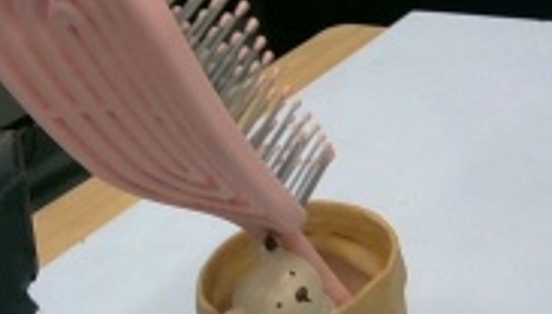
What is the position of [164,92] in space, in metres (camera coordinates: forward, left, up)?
(0.146, 0.025, 0.014)

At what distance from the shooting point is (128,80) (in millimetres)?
152

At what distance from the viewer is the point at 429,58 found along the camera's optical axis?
0.557m

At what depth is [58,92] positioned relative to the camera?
0.171 meters

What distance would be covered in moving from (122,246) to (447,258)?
195 mm

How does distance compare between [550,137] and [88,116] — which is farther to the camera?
[550,137]

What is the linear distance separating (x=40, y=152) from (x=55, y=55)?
2.054 meters

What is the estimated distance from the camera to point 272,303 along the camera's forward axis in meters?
0.190

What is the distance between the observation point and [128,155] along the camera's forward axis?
184 millimetres

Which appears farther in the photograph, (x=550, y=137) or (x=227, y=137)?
(x=550, y=137)

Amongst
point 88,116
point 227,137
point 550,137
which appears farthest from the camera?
point 550,137

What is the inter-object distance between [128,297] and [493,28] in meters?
0.406

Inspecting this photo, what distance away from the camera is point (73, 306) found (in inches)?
14.23

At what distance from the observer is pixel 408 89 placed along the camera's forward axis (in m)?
0.518

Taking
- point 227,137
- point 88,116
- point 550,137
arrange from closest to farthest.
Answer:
point 227,137, point 88,116, point 550,137

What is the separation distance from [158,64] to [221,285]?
128mm

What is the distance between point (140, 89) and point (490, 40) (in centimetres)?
47.3

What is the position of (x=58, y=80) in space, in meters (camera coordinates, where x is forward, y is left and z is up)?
(0.168, 0.055, 0.019)

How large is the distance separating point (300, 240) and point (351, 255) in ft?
0.202

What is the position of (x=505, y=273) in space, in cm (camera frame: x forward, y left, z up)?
(32.1, -11.3, -5.8)

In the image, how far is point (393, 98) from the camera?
50.8 cm

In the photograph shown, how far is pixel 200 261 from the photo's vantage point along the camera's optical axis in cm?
37.5

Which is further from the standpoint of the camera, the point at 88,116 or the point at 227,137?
the point at 88,116
